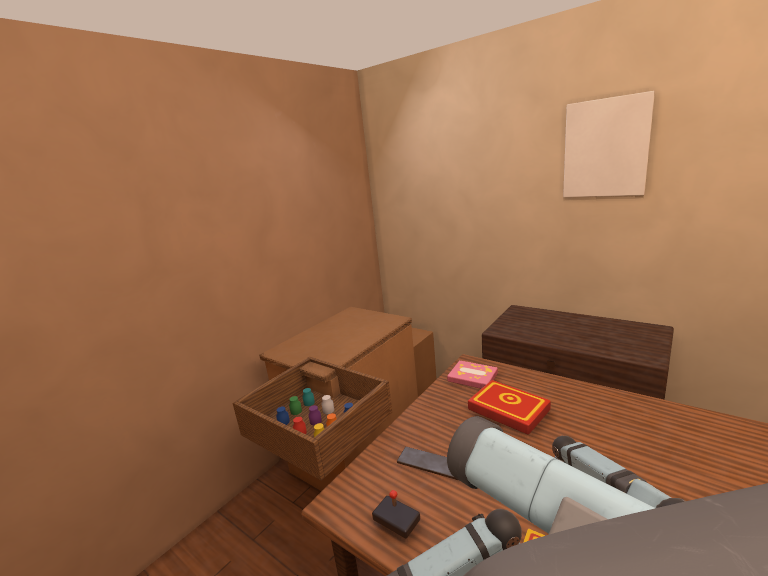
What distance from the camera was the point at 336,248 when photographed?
291.7 centimetres

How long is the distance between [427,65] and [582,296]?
1.77m

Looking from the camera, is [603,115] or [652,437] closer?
[652,437]

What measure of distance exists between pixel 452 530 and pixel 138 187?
6.324 feet

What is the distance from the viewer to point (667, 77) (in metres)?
1.89

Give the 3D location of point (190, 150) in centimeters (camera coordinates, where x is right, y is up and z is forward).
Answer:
(-98.0, 69.6, 199.9)

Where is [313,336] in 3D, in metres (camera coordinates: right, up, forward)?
(-0.435, -0.299, 2.439)

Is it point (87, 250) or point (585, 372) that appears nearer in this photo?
point (87, 250)

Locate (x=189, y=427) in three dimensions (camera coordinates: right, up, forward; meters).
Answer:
(-1.062, -0.761, 2.156)

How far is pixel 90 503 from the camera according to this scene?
1.81 metres

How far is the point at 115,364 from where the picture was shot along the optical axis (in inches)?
72.18

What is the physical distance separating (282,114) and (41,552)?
8.059 ft

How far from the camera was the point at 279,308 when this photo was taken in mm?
2557

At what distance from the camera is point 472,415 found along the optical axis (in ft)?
5.95

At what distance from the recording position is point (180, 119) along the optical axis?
76.57 inches

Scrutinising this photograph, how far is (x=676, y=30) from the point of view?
1.82 m

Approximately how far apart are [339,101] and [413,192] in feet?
2.69

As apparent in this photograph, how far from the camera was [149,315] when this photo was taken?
6.328 feet

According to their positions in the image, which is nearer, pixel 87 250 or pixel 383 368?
pixel 87 250

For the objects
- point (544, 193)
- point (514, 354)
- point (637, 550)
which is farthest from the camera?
point (544, 193)

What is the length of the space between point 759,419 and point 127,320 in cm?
325.1

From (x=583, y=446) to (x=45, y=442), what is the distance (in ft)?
6.80

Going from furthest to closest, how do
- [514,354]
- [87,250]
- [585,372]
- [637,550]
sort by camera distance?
1. [514,354]
2. [585,372]
3. [87,250]
4. [637,550]
